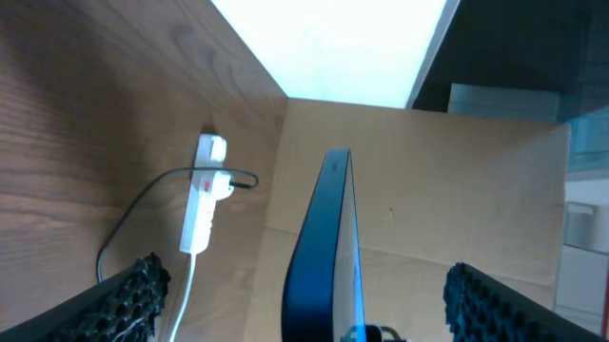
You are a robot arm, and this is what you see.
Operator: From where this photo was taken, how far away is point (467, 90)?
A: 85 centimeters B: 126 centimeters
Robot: A
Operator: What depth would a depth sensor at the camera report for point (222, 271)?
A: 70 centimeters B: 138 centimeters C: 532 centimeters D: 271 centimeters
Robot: A
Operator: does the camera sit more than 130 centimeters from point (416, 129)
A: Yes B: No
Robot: B
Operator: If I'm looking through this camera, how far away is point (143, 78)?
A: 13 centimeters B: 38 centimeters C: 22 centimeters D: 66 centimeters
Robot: B
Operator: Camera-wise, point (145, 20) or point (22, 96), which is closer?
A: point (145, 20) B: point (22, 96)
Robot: B
